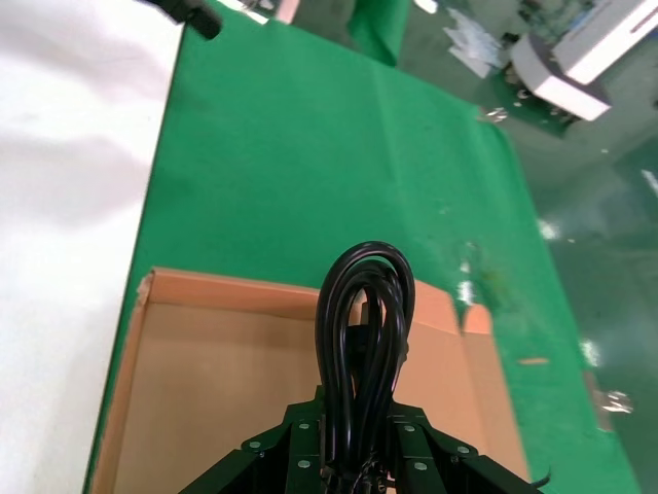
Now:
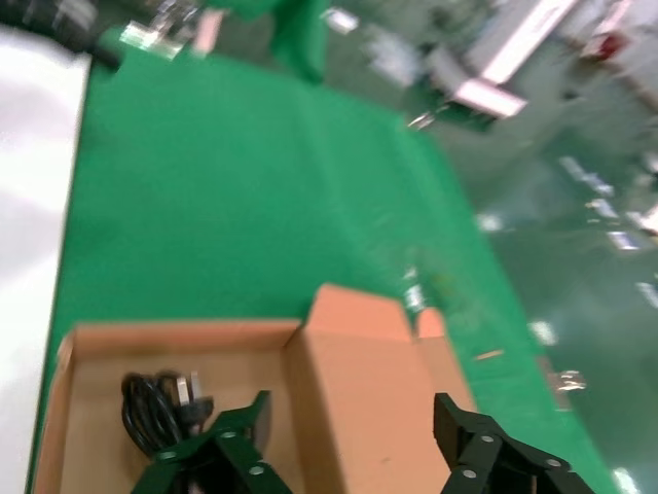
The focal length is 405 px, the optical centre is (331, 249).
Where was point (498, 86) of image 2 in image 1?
[582, 87]
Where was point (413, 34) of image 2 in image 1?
[496, 22]
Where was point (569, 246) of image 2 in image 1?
[633, 266]
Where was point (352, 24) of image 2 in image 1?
[431, 6]
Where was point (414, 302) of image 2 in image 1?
[464, 296]
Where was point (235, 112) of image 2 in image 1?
[312, 87]
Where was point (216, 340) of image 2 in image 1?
[273, 302]
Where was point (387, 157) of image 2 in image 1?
[455, 149]
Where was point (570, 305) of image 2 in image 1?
[624, 328]
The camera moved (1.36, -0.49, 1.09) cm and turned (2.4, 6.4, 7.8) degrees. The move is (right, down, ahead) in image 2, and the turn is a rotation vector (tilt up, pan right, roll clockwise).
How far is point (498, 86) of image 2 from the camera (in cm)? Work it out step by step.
In image 1: (582, 87)
Lens distortion: small
Without the rotation = (582, 87) rotated by (-2.4, -6.4, -7.8) degrees = (499, 88)
Parallax in y = 88 - 86 = 2 px, too small to triangulate
Depth by eye ≈ 275.2 cm
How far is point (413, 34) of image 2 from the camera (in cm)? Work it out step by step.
In image 1: (496, 22)
Lens distortion: small
Without the rotation = (496, 22) rotated by (-2.4, -6.4, -7.8) degrees = (414, 35)
Parallax in x = 414 - 413 = 1 px, too small to triangulate
Depth by eye ≈ 360.2 cm
